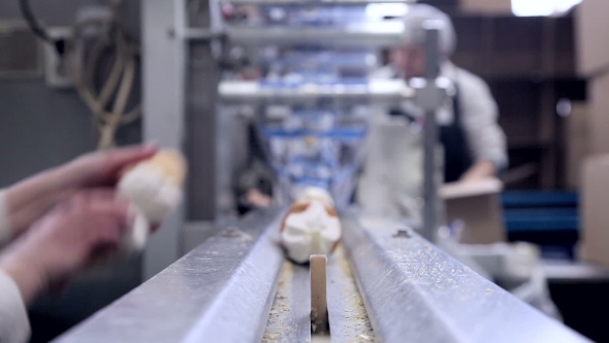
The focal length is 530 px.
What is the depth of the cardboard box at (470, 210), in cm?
178.4
